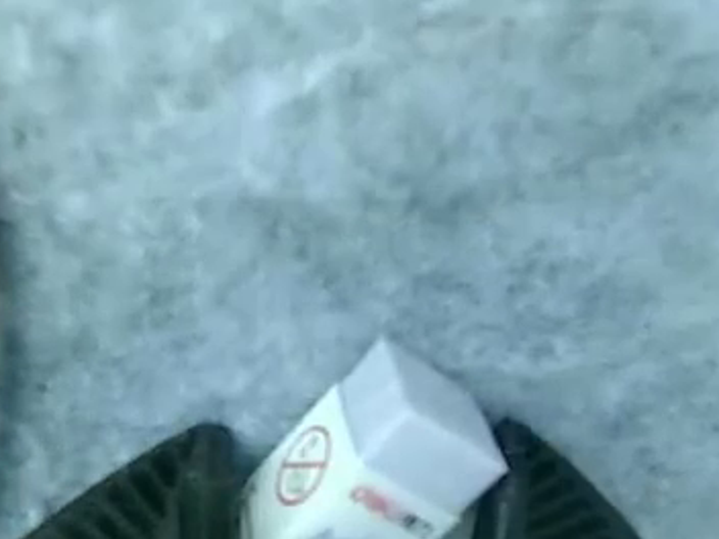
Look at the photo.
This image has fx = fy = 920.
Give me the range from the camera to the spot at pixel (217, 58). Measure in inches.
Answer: approx. 3.7 in
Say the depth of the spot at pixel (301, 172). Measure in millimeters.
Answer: approx. 101 mm
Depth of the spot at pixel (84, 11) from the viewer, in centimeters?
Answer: approx. 9.1 cm
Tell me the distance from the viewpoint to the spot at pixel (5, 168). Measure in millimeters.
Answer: approx. 96 mm
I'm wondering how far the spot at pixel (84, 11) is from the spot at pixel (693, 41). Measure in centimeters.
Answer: approx. 6.3 cm
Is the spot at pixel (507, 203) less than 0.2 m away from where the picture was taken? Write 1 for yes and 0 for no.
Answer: 1
